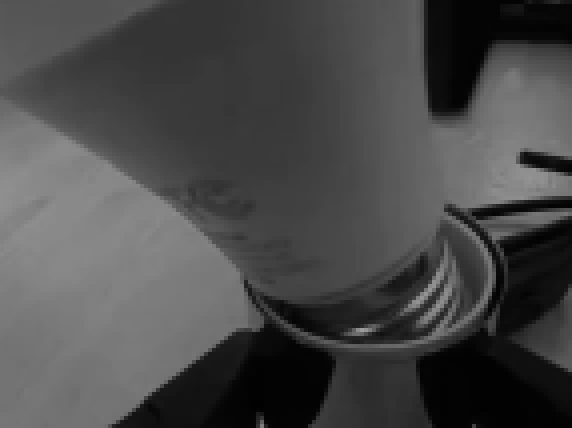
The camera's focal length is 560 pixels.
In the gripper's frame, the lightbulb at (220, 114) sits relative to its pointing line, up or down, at 2.0 inches up.
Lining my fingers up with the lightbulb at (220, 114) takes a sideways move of 0.7 inches to the left.
